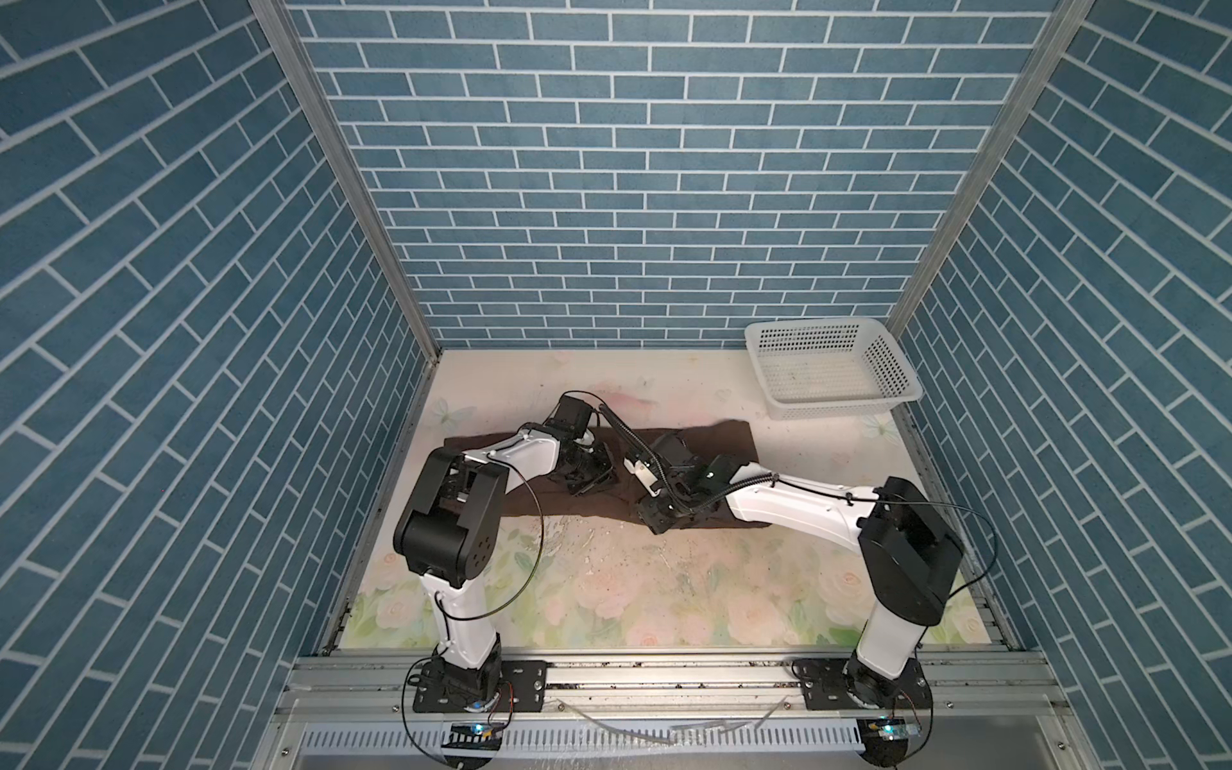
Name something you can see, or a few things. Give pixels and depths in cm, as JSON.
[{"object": "aluminium front mounting rail", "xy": [371, 687], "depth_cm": 76.6}, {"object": "white plastic perforated basket", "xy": [813, 368], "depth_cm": 120.0}]
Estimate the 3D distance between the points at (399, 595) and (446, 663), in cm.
26.7
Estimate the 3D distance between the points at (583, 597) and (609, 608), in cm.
5.0
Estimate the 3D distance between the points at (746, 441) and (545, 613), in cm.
52.5
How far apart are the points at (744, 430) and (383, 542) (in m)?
0.76
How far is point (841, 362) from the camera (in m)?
1.21
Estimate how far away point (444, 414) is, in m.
1.10
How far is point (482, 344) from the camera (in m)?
1.27
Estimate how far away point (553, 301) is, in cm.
115.3
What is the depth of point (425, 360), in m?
1.26
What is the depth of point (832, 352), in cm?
121.1
